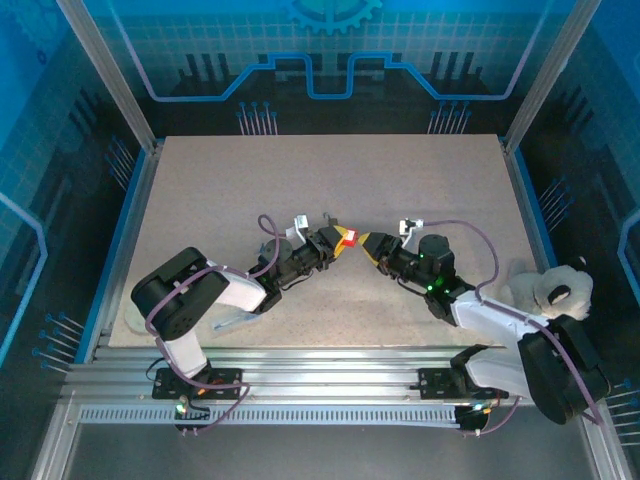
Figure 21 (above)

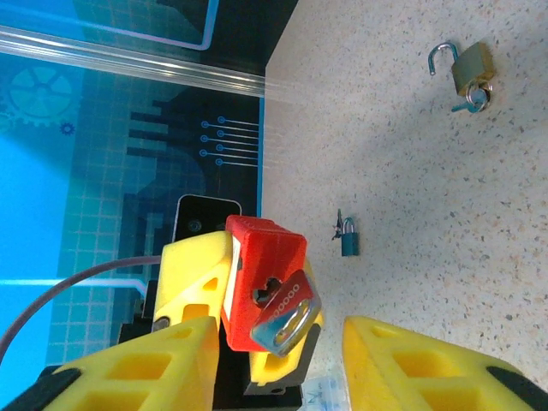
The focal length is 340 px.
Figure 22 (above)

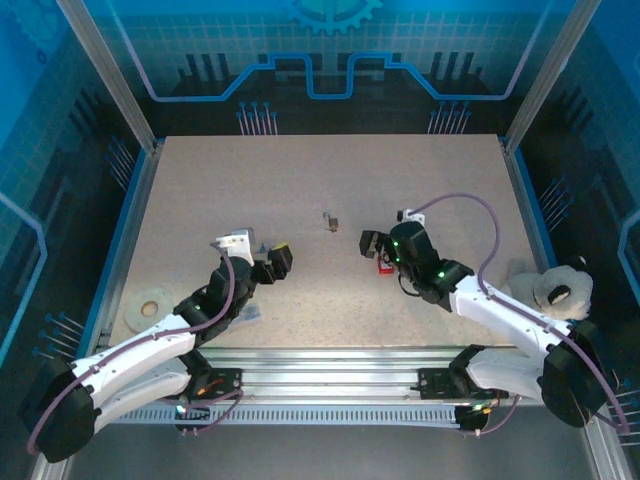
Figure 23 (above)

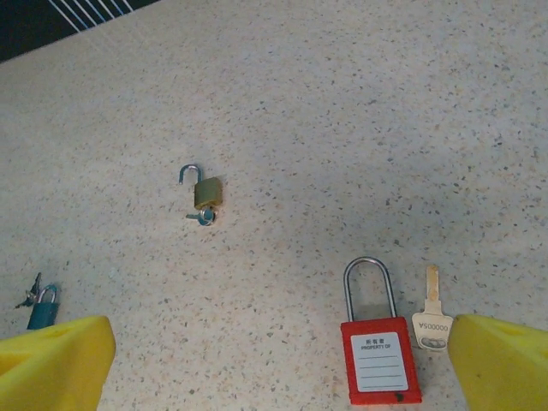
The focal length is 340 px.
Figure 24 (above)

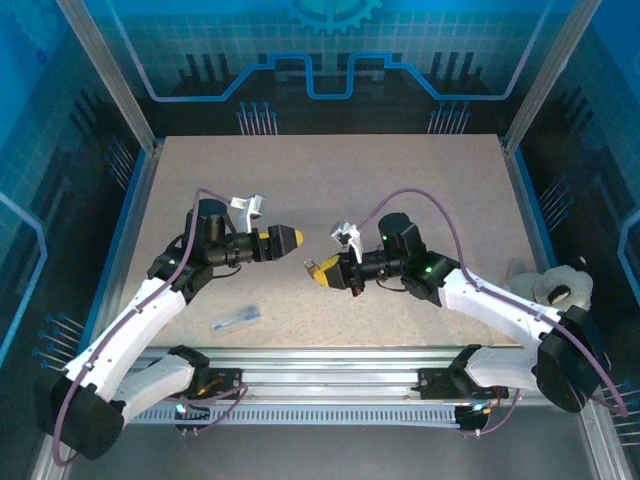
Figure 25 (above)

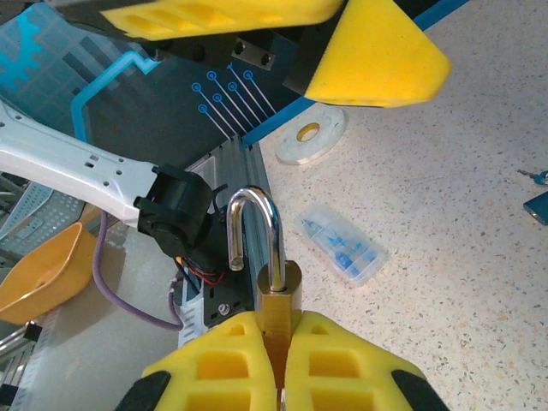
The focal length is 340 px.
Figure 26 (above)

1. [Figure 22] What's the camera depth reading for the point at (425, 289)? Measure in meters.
0.256 m
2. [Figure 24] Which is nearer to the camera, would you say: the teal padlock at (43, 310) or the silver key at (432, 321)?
The silver key
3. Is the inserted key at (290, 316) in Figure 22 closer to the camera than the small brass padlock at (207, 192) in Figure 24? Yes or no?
Yes
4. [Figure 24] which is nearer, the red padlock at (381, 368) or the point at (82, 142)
The red padlock at (381, 368)
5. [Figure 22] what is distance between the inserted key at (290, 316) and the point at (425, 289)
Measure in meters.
0.205 m
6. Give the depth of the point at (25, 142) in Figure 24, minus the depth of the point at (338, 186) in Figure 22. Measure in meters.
0.062 m
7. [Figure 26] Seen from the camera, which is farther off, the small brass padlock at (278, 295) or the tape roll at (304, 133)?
The tape roll
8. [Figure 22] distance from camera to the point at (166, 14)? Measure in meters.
0.657 m
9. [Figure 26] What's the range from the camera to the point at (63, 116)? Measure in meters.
0.602 m
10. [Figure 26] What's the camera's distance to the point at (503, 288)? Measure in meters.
0.264 m
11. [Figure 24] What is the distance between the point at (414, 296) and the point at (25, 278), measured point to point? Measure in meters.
0.382 m
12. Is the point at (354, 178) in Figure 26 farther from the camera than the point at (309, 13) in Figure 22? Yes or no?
No
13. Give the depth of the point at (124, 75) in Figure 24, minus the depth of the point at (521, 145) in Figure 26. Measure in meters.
0.119 m
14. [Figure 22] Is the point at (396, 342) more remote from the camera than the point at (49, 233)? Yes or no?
No
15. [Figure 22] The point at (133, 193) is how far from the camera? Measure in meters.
0.742 m
